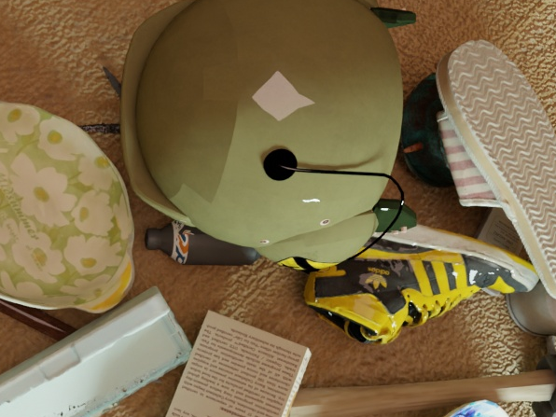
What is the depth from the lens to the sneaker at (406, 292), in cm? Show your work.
Edge pixels: (303, 297), (538, 280)
Actual size parallel to the image plane ≈ 22.7 cm
Size in the image = √((538 - 303)² + (297 - 280)²) = 236 px
Focal length ≈ 860 px
Depth = focal length × actual size / size in the image = 860 × 22.7 / 236 = 82.7 cm
